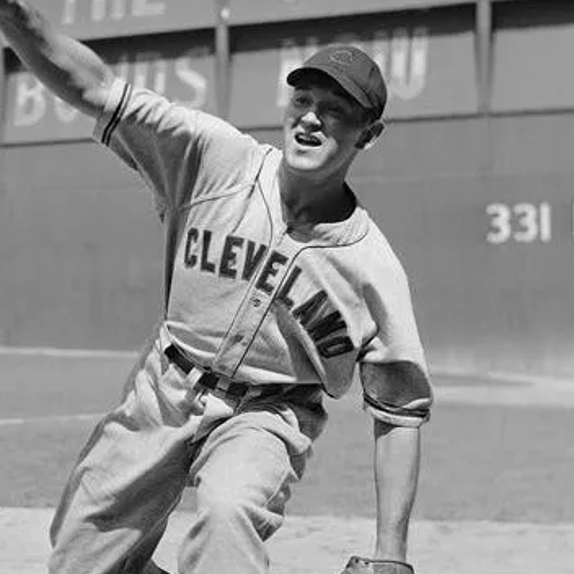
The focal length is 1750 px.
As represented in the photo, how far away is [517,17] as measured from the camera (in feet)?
83.7

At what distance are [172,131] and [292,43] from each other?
2301cm

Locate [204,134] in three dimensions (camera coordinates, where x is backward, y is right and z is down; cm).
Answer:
(-449, -21, -39)

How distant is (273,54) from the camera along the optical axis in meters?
27.3

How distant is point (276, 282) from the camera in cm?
437

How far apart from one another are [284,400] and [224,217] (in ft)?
1.63

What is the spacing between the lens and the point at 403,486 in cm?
434

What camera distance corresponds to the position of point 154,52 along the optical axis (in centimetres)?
2830

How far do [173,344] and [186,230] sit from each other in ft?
0.98

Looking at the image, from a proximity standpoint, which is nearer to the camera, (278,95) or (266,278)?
(266,278)

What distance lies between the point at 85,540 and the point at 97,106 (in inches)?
44.7

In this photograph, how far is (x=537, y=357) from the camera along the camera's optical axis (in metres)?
25.7

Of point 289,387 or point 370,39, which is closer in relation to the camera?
point 289,387

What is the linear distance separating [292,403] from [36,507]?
5169 mm

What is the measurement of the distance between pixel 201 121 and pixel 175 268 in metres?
0.38

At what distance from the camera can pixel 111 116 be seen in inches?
174

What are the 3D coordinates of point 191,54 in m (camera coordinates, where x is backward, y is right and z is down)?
(-27.92, -1.52, -3.69)

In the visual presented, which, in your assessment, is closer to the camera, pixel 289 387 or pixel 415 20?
pixel 289 387

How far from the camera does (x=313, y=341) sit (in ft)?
14.5

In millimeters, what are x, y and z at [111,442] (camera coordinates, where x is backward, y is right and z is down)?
(-4578, -460, 409)

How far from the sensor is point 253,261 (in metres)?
4.40
